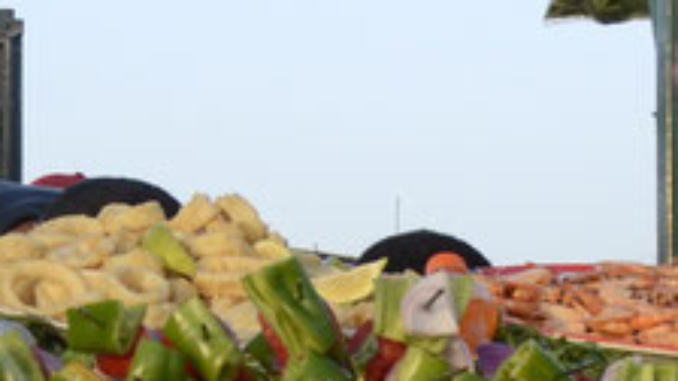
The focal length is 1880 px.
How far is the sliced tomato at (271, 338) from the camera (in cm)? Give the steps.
Opposite edges: (259, 313), (284, 366)
Actual size ~ 6.7 cm
Size in pixels = sqrt((284 - 259)**2 + (366 - 313)**2) = 59 px
Distance from the camera = focal length * actual size / size in pixels = 1880 * 6.7 / 59 = 213.5 cm
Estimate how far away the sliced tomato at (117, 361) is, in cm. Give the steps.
Opposite edges: (96, 365), (145, 332)
Actual size ~ 6.6 cm
Size in pixels = sqrt((145 - 96)**2 + (365 - 332)**2) = 59 px
Distance from the camera = focal length * actual size / size in pixels = 1880 * 6.6 / 59 = 210.3 cm
